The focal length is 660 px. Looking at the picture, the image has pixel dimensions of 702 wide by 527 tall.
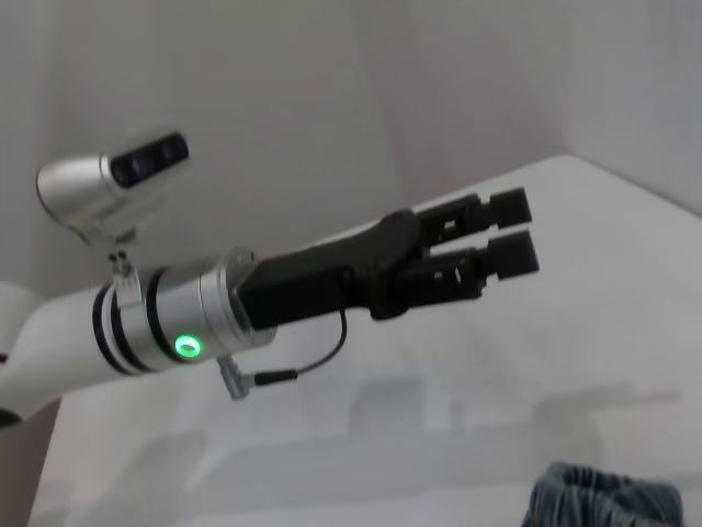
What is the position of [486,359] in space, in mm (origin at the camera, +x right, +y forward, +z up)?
(102, 528, -75)

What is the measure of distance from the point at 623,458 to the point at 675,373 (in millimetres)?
84

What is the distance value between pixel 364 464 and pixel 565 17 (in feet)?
1.654

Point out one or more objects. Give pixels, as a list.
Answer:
- shorts (603,497)

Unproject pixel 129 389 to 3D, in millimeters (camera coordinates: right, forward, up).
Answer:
(-215, 630, -117)

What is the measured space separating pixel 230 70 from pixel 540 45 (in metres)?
0.620

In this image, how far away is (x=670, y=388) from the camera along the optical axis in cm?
45.1

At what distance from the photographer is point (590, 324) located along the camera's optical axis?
529mm

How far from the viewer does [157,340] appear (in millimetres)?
379

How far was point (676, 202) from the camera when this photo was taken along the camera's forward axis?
2.111 ft

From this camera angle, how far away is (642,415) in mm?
438

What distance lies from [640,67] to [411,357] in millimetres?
340

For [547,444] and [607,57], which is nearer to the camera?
[547,444]

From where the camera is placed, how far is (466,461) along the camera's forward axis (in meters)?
0.444

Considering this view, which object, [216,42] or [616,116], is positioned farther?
[216,42]

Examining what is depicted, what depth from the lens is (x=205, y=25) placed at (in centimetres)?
115.6

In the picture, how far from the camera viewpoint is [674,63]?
57.0cm
